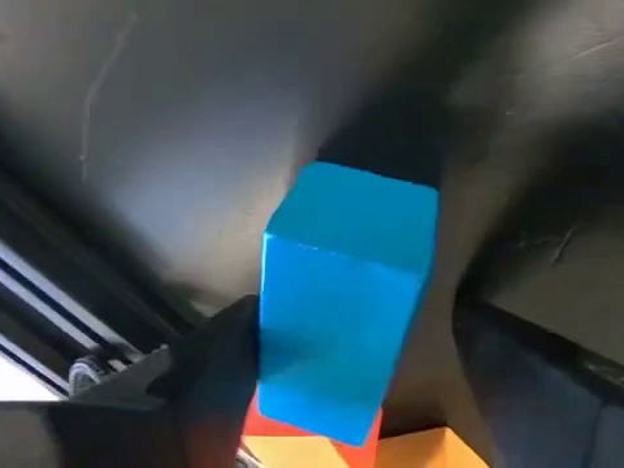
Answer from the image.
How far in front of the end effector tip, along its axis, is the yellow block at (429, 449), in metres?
Approx. 0.007 metres
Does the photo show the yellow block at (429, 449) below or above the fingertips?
Below
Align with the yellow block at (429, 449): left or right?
Right
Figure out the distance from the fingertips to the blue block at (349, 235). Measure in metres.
Approx. 0.044 metres
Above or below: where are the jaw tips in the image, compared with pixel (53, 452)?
Above
